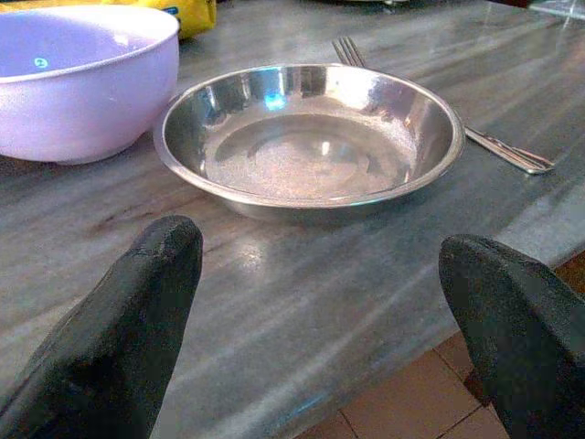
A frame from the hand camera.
Which sits further from the lens, the spot at (x=143, y=150) or the spot at (x=449, y=258)?
1. the spot at (x=449, y=258) 2. the spot at (x=143, y=150)
Answer:
2. the spot at (x=143, y=150)
Which sits further from the lens, the spot at (x=404, y=231) or the spot at (x=236, y=142)?
1. the spot at (x=404, y=231) 2. the spot at (x=236, y=142)
Answer:
2. the spot at (x=236, y=142)
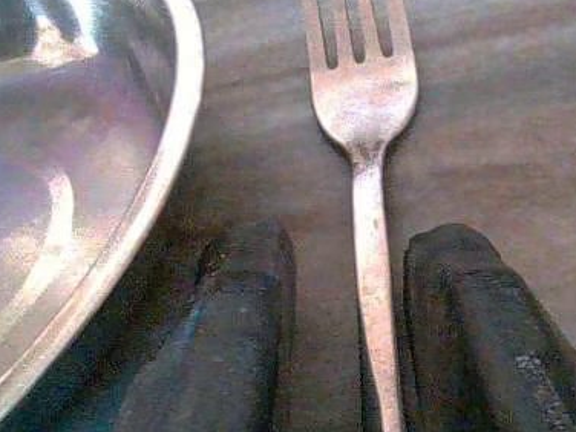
Which sits further from the lens, the spot at (x=530, y=14) or the spot at (x=106, y=301)?
1. the spot at (x=106, y=301) 2. the spot at (x=530, y=14)
Answer:
2. the spot at (x=530, y=14)
Which sits further from the lens, the spot at (x=316, y=403) or the spot at (x=78, y=336)?
1. the spot at (x=78, y=336) 2. the spot at (x=316, y=403)
Answer:
2. the spot at (x=316, y=403)
